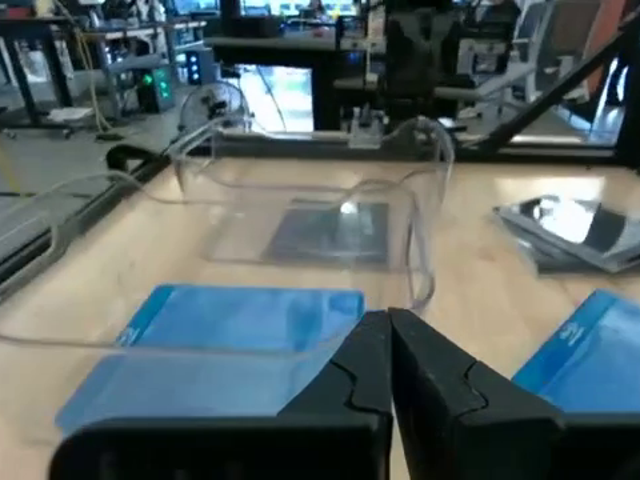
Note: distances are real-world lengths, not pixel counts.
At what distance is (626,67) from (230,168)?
0.59 meters

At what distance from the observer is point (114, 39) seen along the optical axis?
398.6 centimetres

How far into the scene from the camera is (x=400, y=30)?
0.43m

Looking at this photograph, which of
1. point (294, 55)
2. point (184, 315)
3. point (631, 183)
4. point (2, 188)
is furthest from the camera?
point (2, 188)

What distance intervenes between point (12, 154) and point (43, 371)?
374.2 centimetres

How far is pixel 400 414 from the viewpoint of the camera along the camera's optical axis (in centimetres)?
9.0

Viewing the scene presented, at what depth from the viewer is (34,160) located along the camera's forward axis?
318.6 centimetres

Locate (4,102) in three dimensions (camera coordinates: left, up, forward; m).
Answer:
(2.796, 1.225, 3.976)

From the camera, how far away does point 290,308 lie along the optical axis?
322 mm

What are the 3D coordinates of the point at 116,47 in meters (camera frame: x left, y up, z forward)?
(1.846, 1.754, 4.032)

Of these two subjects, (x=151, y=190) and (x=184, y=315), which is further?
(x=151, y=190)

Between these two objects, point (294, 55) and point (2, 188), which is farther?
point (2, 188)

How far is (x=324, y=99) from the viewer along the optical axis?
1.10m

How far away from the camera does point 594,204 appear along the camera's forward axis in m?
0.48

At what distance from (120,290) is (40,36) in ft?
13.92

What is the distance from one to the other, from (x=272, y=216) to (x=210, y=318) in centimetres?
21.0

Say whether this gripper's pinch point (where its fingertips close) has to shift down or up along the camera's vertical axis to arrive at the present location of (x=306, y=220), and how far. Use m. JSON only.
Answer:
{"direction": "up", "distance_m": 0.043}

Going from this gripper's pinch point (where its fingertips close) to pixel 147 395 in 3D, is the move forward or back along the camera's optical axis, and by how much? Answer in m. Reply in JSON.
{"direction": "forward", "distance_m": 0.156}

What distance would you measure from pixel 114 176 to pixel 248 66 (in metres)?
0.75

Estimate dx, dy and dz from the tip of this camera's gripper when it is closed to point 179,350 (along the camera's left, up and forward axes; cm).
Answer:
(11.0, -5.3, 18.3)

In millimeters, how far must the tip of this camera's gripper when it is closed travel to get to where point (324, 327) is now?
204

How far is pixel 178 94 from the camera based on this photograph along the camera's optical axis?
4250 millimetres

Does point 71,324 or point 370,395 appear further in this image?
point 71,324

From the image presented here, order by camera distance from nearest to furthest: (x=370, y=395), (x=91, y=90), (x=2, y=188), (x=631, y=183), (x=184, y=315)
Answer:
(x=370, y=395), (x=184, y=315), (x=631, y=183), (x=2, y=188), (x=91, y=90)

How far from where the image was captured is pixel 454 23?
0.42 metres

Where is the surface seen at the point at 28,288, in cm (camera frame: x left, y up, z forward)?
(25.6, -4.3, 39.1)

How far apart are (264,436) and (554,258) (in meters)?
0.43
